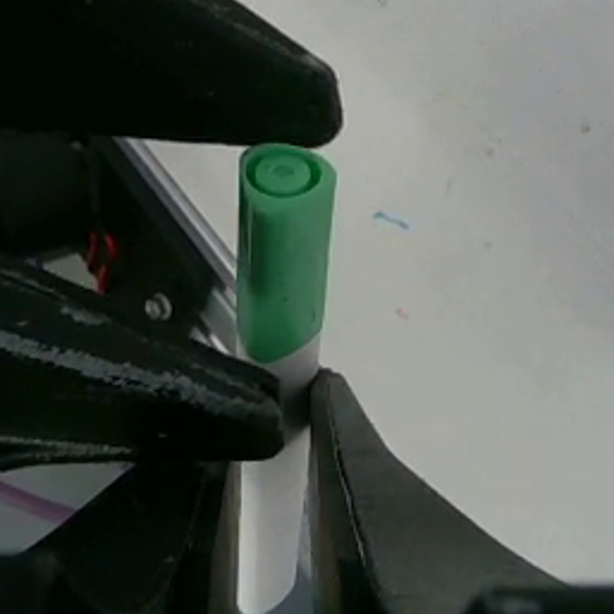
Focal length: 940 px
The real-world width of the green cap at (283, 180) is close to 1.1 cm.
